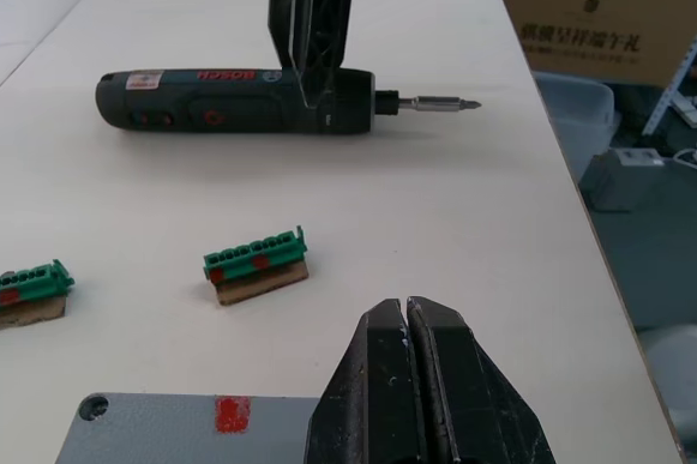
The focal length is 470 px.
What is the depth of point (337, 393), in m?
0.068
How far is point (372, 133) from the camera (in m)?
0.303
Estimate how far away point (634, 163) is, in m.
1.180
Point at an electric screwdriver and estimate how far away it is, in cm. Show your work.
Location: (216, 98)
Endpoints: (96, 101), (474, 101)
Size in the image = 474 - 96 = 378 px
Real size ~ 23.5 cm
Distance = focal length * real size / size in the image = 470 * 23.5 / 378 = 29.2 cm
